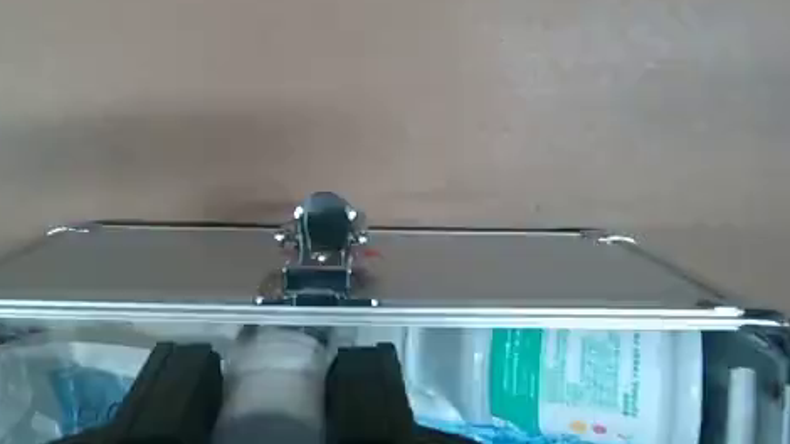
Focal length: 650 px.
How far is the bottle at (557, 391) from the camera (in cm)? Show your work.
Real span ≈ 7.6 cm
Edges: (423, 386), (701, 398)
Span in pixels = √((701 − 423)² + (398 − 386)²) = 278 px
Depth = focal length × real span / span in pixels = 650 × 7.6 / 278 = 17.8 cm
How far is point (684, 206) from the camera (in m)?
0.277
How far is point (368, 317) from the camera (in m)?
0.170
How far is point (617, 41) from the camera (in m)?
0.273
